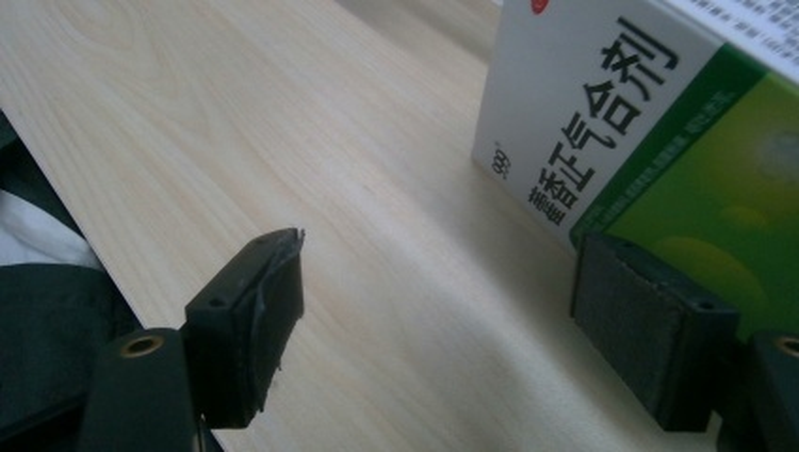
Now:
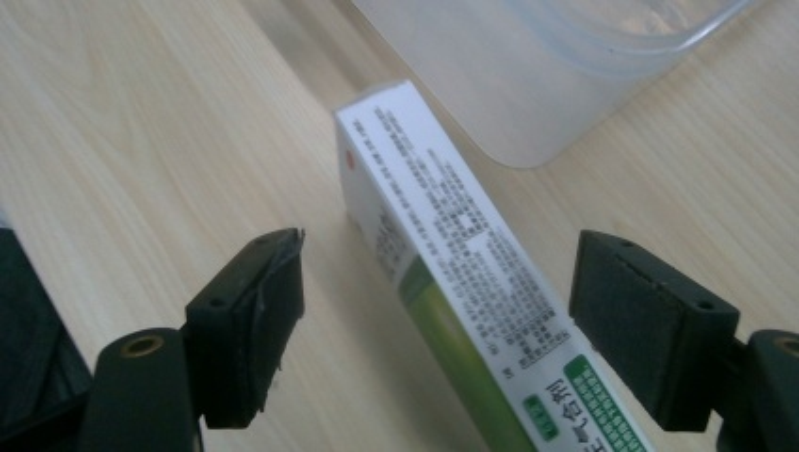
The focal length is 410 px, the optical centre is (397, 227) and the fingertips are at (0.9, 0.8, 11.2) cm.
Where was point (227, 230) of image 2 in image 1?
[328, 196]
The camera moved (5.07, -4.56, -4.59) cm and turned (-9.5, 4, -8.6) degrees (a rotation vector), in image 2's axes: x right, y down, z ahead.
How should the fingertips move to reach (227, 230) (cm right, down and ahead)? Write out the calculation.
Same point in image 1: (328, 196)
Lens distortion: small
Corrected for the turn = (328, 196) rotated by (9.5, -4, 8.6) degrees = (307, 113)
Parallax in y = 113 − 230 = -117 px
Pixels from centre = 113 − 227 = -114 px
Depth = (focal length × move down − pixels from centre × move ahead) ÷ parallax = (410 × (-4.56) − (-114) × (-4.59)) ÷ (-117) = (-1869.6 − 523.26) ÷ (-117) = -2392.86 ÷ (-117) = 20.5 cm
Right of the camera = (x − centre x) × depth ÷ focal length = (227 − 397) × 20.5 ÷ 410 = -8.5 cm
Down from the camera = (y − centre y) × depth ÷ focal length = (230 − 227) × 20.5 ÷ 410 = 0.1 cm
Offset = (right, down, depth) − fingertips = (-8.5, 0.1, 20.5) − (0.9, 0.8, 11.2) = (-9.4, -0.7, 9.3) cm
Between the fingers? no
